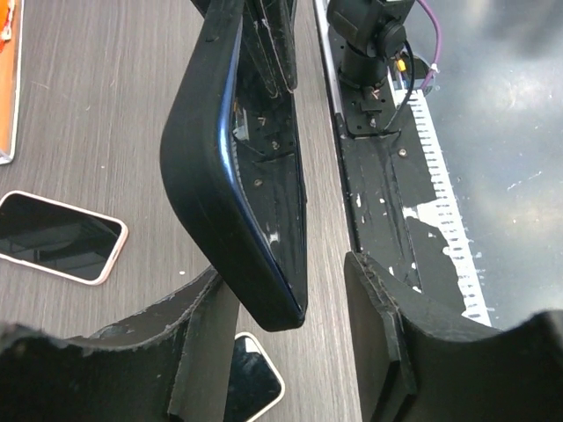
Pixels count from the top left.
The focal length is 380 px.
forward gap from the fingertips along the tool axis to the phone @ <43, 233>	0.172 meters.
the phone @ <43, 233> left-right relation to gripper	Left.
